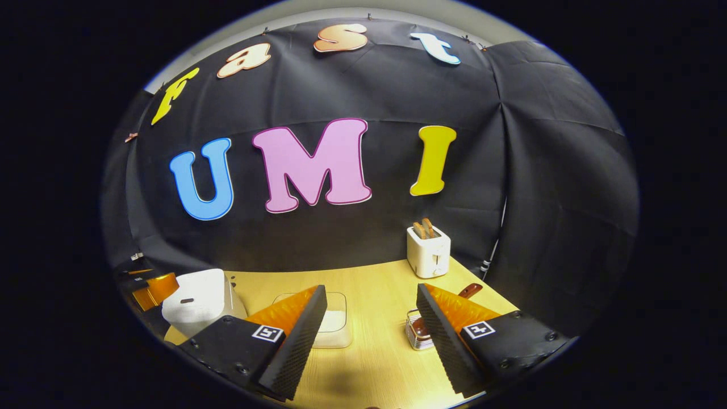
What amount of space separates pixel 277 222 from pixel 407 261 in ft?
1.810

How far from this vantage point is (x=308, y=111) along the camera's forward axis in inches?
17.65

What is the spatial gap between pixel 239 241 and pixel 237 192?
0.757ft

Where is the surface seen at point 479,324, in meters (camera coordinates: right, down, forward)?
(0.060, 0.069, 0.063)

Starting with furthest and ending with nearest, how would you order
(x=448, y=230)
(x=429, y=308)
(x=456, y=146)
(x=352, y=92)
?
(x=448, y=230) → (x=456, y=146) → (x=352, y=92) → (x=429, y=308)

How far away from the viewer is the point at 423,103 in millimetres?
507

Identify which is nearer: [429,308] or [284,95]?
[429,308]

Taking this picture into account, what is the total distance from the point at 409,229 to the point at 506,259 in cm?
47.4

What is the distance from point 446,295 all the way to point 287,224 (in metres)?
0.579

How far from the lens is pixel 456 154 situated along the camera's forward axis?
61.1 centimetres

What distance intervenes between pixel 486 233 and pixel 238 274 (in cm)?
115.8

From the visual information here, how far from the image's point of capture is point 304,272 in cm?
70.9

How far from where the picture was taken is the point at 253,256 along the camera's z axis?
625 mm

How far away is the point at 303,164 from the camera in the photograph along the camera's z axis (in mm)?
506

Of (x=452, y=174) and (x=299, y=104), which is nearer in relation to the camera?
(x=299, y=104)

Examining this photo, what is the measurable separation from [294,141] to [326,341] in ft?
1.888

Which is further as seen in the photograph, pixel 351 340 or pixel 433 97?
pixel 433 97

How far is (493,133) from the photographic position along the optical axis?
56.9cm

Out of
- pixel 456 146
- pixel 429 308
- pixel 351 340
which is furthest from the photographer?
pixel 456 146

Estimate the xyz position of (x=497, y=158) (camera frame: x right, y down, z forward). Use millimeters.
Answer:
(554, -246, 591)

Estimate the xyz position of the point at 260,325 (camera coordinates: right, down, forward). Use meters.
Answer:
(-0.055, 0.069, 0.066)

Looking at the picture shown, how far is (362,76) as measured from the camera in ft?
1.429

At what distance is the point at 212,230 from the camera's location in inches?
20.80
